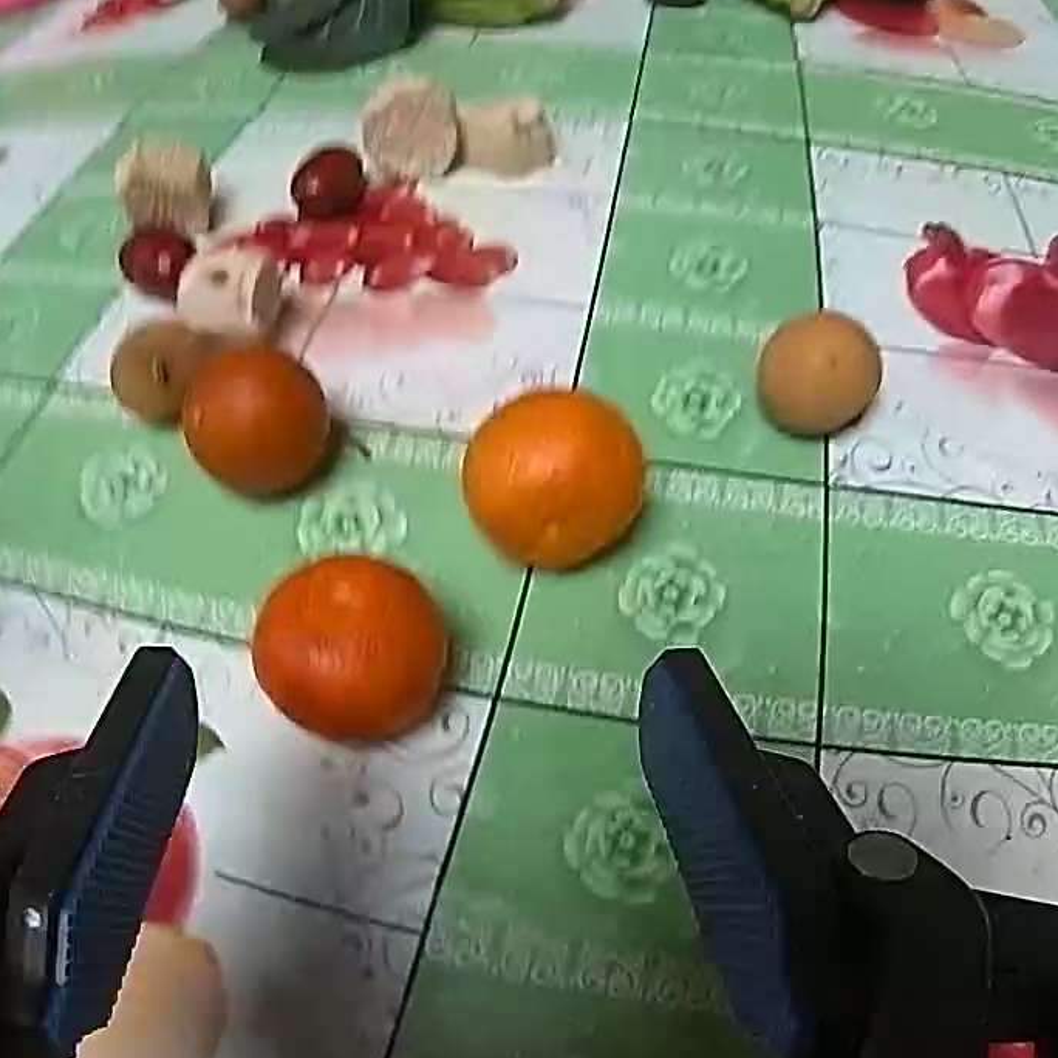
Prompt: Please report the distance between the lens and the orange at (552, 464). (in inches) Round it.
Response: 7 in.

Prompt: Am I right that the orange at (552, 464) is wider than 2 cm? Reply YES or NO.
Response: YES.

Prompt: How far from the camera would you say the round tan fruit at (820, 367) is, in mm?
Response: 182 mm.

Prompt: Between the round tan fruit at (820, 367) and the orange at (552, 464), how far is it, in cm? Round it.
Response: 6 cm.

